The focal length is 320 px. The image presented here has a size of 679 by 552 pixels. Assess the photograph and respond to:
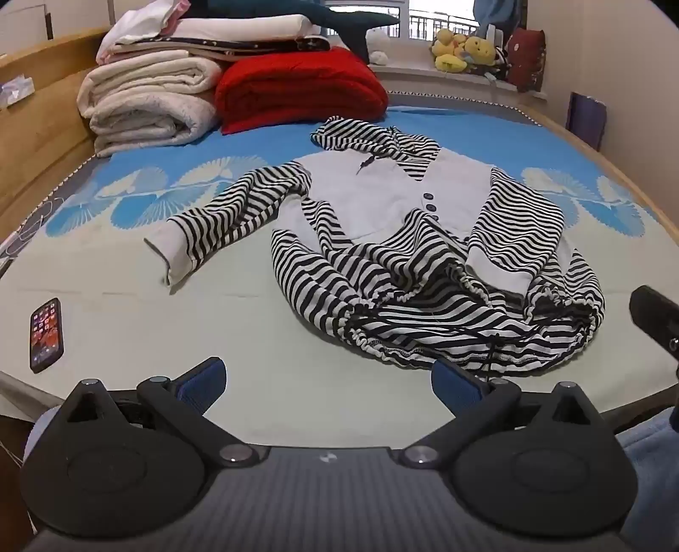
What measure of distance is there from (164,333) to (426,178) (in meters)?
0.590

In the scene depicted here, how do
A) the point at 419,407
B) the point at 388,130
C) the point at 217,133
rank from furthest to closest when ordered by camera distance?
1. the point at 217,133
2. the point at 388,130
3. the point at 419,407

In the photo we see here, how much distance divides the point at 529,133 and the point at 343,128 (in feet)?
2.671

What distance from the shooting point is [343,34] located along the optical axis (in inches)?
37.65

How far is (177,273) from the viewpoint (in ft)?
1.477

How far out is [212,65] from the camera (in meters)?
0.891

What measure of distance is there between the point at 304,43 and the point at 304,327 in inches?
41.46

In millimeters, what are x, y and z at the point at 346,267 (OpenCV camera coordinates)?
(21, -27, 433)

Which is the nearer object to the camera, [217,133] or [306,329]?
[306,329]

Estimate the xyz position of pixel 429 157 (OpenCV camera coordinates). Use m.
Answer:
(0.246, -0.324, 0.724)

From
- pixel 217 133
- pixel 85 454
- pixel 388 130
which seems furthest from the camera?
pixel 217 133

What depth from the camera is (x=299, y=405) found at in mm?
318

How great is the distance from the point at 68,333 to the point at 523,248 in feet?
2.485

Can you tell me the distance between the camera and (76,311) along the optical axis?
0.418 metres

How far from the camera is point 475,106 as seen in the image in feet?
4.088

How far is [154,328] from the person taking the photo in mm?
392

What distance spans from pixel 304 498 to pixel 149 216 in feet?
2.359

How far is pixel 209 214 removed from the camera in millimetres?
512

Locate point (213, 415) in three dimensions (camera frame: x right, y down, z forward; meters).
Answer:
(-0.128, 0.139, 0.311)

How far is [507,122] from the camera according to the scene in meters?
1.091

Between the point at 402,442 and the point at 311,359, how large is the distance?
13.8 centimetres

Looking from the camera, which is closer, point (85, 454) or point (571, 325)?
point (85, 454)

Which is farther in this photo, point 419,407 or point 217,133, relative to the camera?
point 217,133
